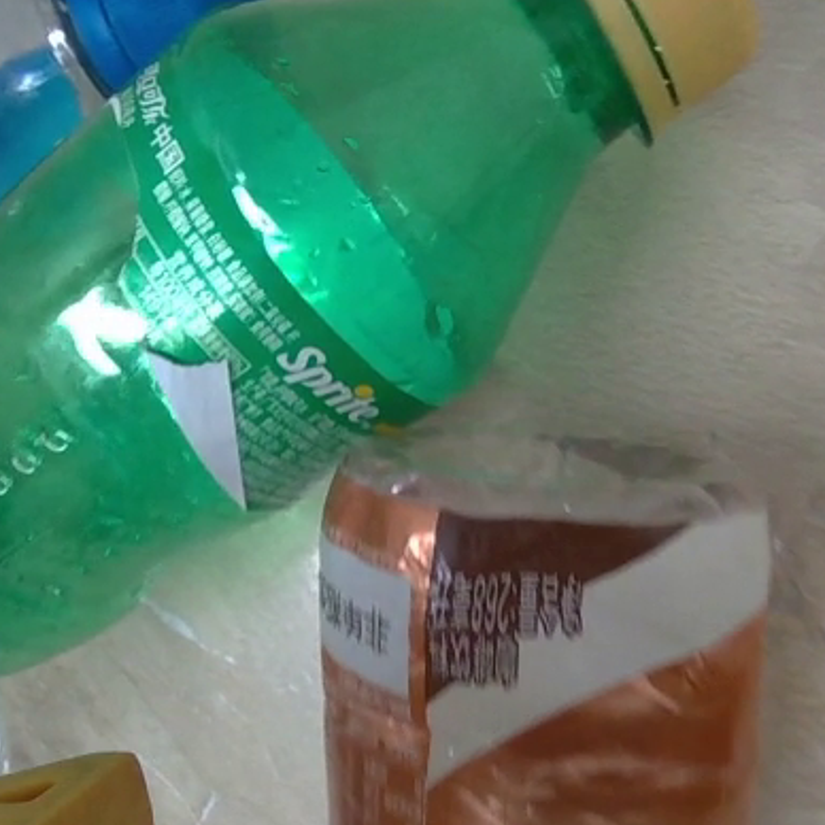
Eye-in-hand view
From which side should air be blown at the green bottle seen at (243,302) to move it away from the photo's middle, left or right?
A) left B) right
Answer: B
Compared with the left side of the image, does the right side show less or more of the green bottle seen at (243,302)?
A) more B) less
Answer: B
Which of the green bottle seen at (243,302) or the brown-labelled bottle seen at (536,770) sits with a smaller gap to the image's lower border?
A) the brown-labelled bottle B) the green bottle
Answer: A
